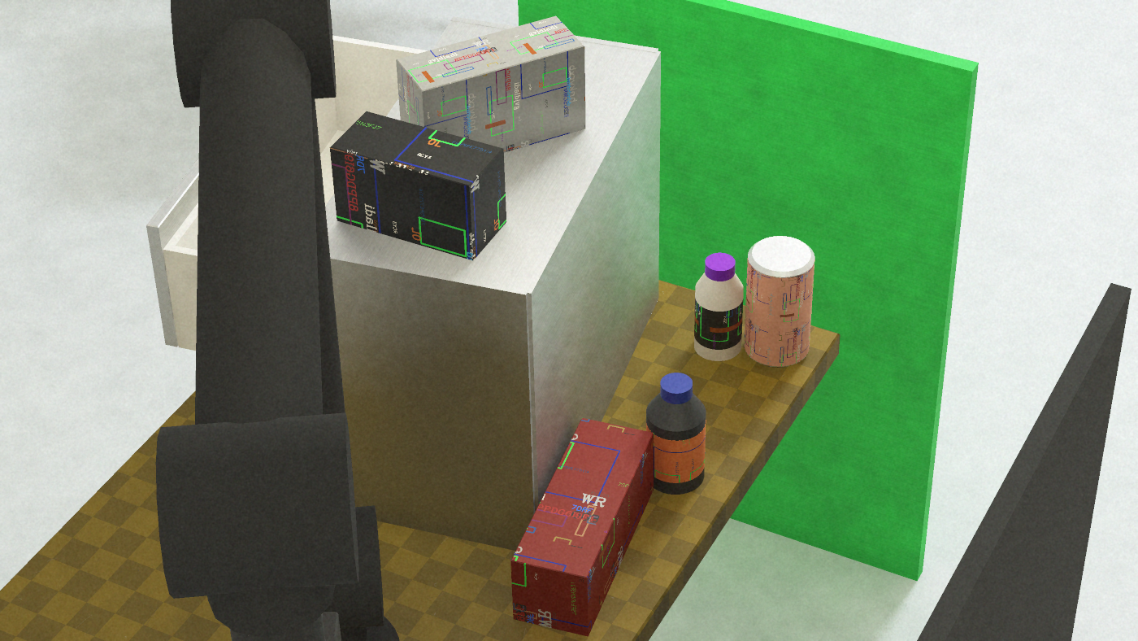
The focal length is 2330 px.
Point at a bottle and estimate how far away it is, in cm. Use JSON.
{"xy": [718, 309], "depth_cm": 231.4}
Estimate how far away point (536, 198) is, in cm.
206.2
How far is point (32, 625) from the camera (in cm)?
208.4
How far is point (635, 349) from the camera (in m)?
2.373
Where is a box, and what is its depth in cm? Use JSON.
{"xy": [419, 185], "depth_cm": 196.7}
